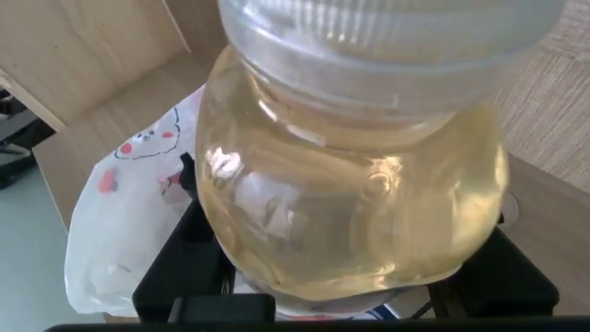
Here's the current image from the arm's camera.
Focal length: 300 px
what depth is the surface at (587, 53) at
=> 239 millimeters
the surface at (543, 127) further than 190 millimeters from cam
=> Yes
Determine whether the surface at (550, 160) or the surface at (96, 100) is closer to the camera.
=> The surface at (550, 160)
Say how far the surface at (75, 263) is from the surface at (587, 53).
=> 475 millimeters
What distance is the surface at (107, 176) from the camera at?
=> 308 millimeters
From where this photo was taken, how far away is the surface at (75, 263)?
=> 277 millimeters
